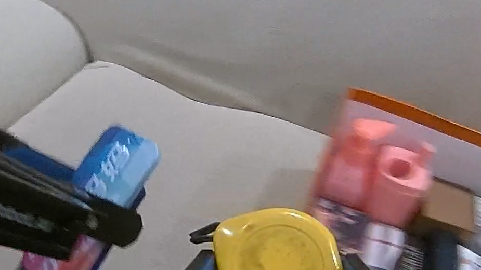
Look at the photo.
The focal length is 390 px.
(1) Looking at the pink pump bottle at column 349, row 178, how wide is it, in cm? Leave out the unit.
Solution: 3.9
